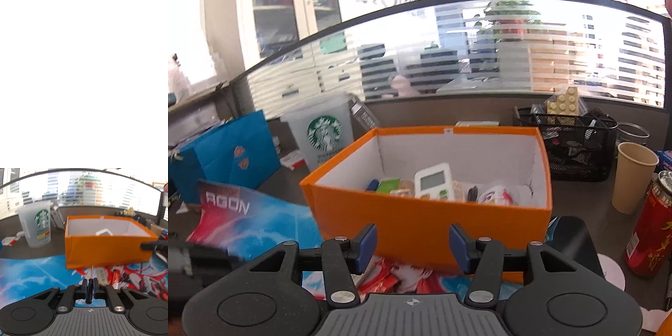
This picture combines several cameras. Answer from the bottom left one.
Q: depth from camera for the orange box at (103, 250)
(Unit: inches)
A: The camera is 9.2 in from the orange box at (103, 250).
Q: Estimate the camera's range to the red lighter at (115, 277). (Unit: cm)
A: It's 23.7 cm away.
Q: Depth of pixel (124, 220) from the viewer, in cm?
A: Around 39.2 cm.
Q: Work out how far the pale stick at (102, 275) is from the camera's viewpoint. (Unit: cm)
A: The depth is 24.0 cm.
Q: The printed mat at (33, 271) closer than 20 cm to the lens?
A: no
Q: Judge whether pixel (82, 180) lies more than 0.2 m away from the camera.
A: yes
